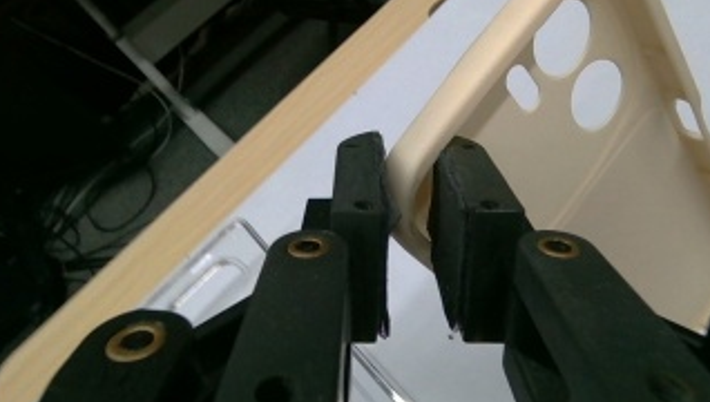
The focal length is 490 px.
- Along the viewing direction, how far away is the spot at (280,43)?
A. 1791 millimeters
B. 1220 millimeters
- A
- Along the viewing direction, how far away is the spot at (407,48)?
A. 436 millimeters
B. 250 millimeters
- A
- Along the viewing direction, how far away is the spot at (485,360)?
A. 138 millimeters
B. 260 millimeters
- B
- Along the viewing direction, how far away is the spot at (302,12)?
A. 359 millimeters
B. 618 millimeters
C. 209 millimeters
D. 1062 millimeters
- D
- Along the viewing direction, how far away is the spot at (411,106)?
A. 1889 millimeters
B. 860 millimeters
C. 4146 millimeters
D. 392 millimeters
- D
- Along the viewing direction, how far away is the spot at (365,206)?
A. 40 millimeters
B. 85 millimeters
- B
